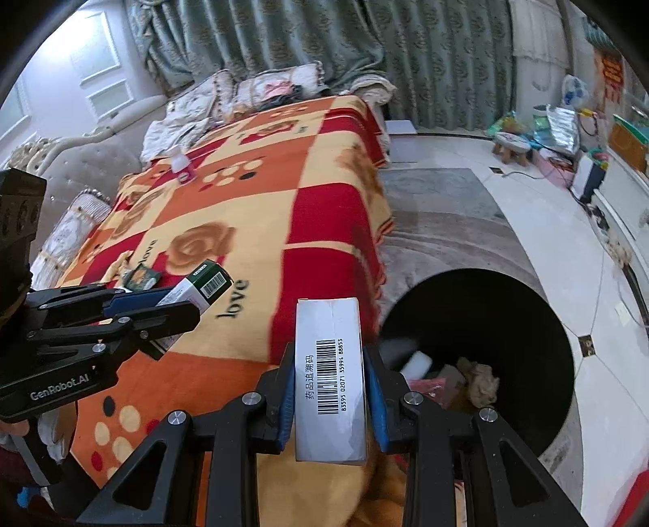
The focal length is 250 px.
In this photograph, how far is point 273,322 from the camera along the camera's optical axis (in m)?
0.21

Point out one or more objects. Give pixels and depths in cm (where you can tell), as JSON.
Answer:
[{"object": "grey rug", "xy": [438, 211], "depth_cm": 96.7}, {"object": "box", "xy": [198, 288], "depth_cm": 13.5}, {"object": "barcode", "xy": [329, 376], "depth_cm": 9.2}, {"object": "black trash bin", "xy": [548, 308]}]

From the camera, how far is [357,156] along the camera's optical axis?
414 millimetres

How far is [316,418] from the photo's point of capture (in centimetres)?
8.5

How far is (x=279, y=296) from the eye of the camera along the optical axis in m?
0.23

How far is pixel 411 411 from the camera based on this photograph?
70mm

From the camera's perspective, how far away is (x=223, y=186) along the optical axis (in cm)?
42.5

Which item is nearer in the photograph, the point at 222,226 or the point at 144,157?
the point at 222,226

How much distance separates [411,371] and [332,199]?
25.3 cm

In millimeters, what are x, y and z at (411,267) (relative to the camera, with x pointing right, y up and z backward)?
(291, 70, -819)

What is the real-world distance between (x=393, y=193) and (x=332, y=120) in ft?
2.02

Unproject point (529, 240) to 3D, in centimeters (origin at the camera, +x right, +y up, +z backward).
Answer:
(85.2, 20.2, -78.2)

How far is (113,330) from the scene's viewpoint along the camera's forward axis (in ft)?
0.27

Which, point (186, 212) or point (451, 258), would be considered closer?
point (186, 212)

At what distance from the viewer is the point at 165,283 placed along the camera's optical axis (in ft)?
0.95

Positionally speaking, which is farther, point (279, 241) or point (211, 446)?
point (279, 241)

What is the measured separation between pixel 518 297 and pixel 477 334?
0.09 m

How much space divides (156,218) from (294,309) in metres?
0.43
